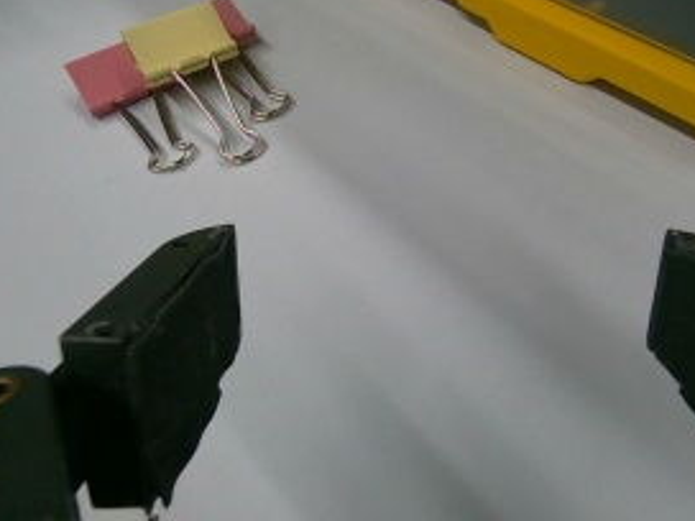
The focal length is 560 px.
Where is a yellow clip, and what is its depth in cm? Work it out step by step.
Pixel: (175, 42)
Opposite edges: (135, 61), (223, 26)
Apparent size = sqrt((223 - 135)^2 + (61 - 26)^2) = 95 px
Real size: about 4.1 cm
Depth = focal length * real size / apparent size = 560 * 4.1 / 95 = 24.2 cm
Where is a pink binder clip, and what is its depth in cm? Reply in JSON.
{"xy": [106, 77], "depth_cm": 25.0}
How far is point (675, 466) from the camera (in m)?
0.151
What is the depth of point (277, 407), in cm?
16.9
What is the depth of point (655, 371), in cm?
16.7
